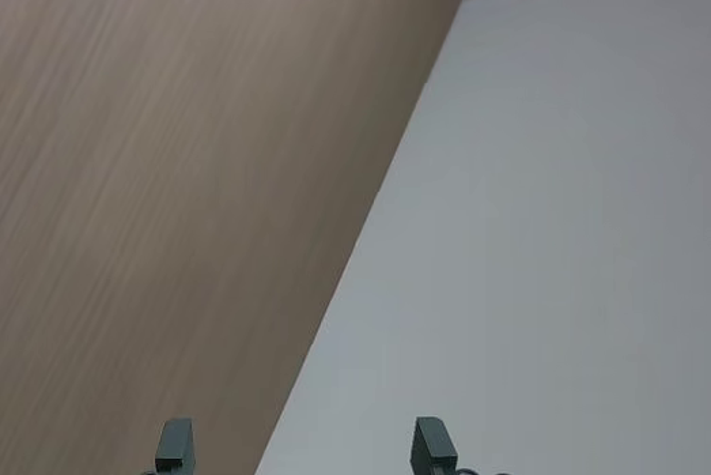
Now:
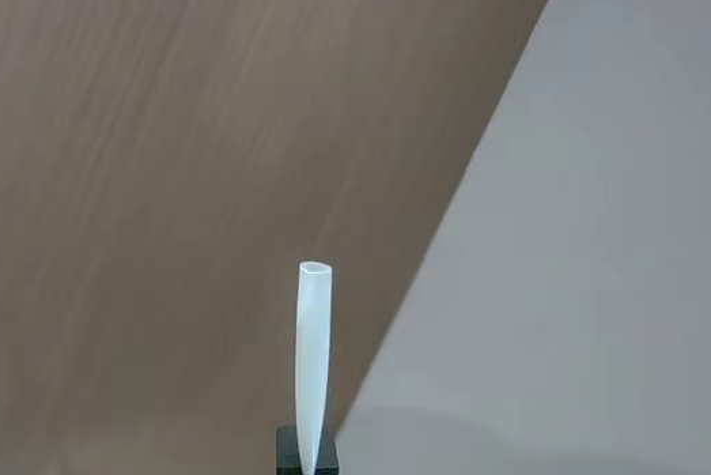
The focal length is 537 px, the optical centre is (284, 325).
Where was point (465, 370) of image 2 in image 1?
[345, 467]
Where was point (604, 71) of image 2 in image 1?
[449, 198]
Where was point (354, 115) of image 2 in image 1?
[220, 234]
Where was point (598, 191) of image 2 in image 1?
[451, 299]
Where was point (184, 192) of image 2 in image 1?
[41, 311]
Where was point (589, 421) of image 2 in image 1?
out of view
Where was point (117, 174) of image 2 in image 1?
out of view
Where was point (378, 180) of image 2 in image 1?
[250, 290]
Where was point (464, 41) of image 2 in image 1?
[326, 170]
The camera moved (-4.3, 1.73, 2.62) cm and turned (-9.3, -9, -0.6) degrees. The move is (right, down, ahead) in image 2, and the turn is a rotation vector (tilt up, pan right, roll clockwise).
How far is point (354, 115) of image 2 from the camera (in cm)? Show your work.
In image 1: (220, 234)
Lens distortion: small
Corrected for the turn = (220, 234) rotated by (9.3, 9, 0.6) degrees = (305, 141)
Disparity in x = 305 − 354 = -49 px
Pixels from centre = 305 − 284 = 21 px
Depth = (focal length × move right − pixels from centre × move ahead) ÷ disparity = (537 × (-4.3) − 21 × 2.62) ÷ (-49) = (-2309.1 − 55.02) ÷ (-49) = -2364.12 ÷ (-49) = 48.2 cm
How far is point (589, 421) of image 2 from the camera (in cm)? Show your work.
In image 1: out of view, so can't triangulate
Estimated depth ≈ 62.2 cm
